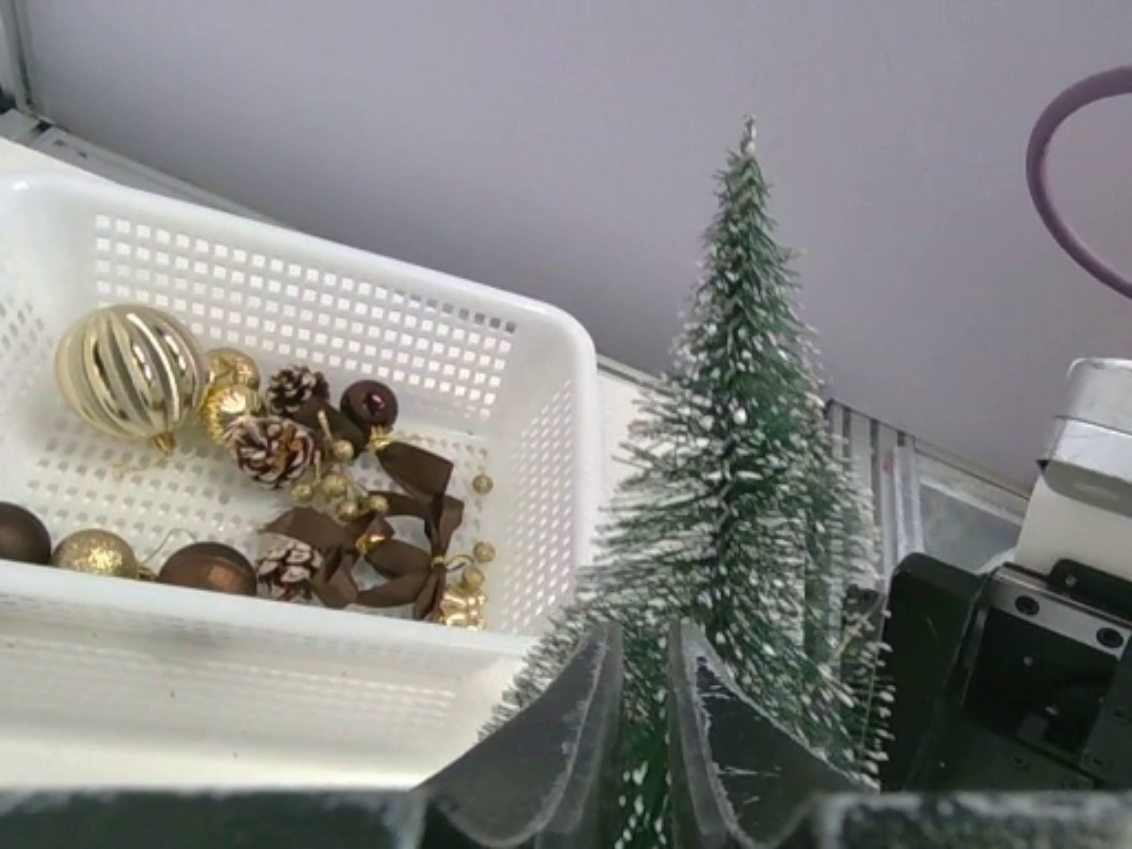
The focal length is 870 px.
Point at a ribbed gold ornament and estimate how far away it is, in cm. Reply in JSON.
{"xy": [131, 374], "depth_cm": 46.4}
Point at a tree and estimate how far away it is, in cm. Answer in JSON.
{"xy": [737, 536], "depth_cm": 17.7}
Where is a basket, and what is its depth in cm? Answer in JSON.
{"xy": [87, 664], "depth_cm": 43.7}
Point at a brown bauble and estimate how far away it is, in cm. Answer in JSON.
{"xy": [206, 564], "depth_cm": 43.8}
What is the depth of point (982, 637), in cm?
21.8
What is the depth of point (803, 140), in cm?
63.0
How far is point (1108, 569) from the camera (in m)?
0.206
